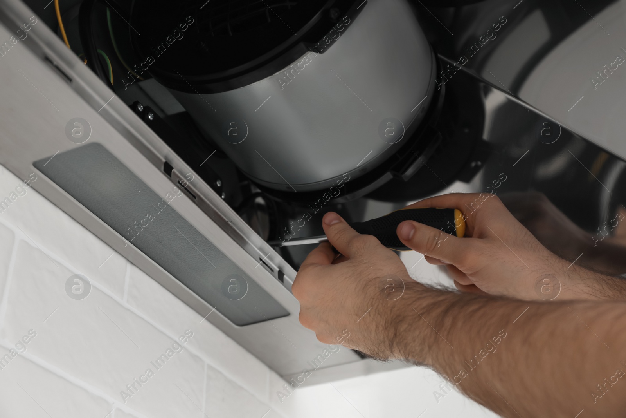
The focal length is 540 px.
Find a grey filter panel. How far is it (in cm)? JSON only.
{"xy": [159, 230], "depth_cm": 50.2}
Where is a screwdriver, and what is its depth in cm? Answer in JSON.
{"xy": [391, 224], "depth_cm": 51.1}
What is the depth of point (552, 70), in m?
0.506
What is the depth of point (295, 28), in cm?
43.8
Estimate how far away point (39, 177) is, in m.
0.446
